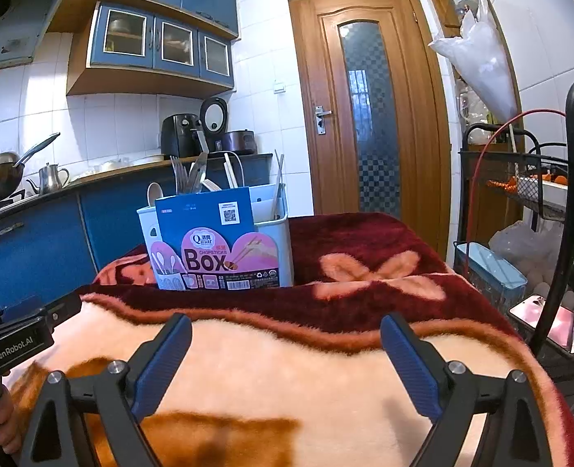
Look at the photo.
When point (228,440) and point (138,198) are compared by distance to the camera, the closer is point (228,440).
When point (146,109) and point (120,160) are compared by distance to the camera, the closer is point (120,160).
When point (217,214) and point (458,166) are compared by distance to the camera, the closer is point (217,214).
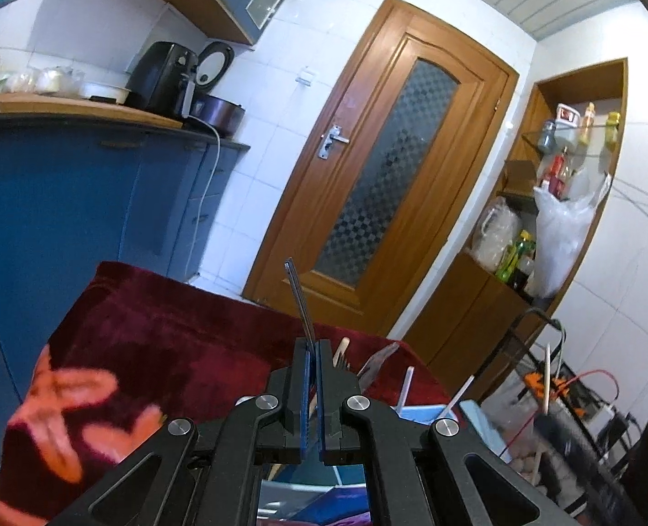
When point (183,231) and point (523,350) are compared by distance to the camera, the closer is point (523,350).
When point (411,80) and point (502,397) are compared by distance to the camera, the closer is point (502,397).
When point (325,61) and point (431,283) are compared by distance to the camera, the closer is point (325,61).
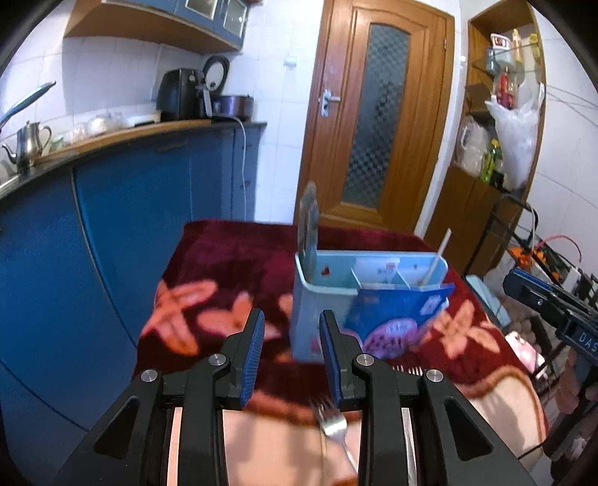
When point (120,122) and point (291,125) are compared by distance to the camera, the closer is point (120,122).
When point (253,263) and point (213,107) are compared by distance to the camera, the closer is point (253,263).
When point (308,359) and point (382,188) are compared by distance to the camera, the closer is point (308,359).
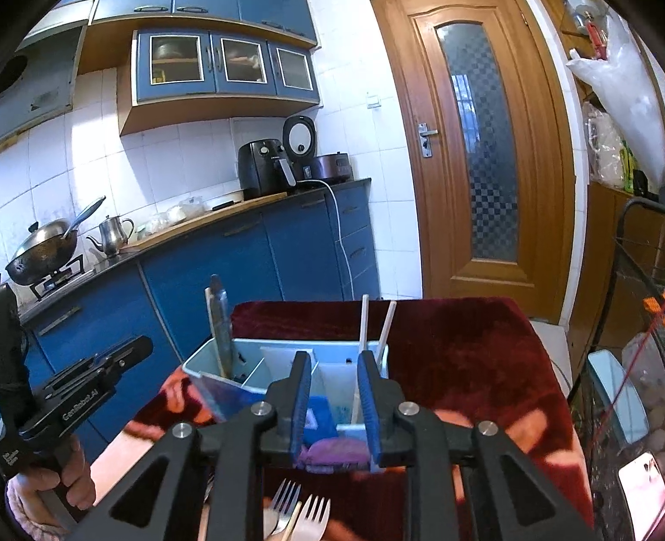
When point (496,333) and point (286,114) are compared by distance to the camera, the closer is point (496,333).
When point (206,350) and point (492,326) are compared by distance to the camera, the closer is point (206,350).
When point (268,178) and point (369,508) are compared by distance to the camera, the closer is point (369,508).
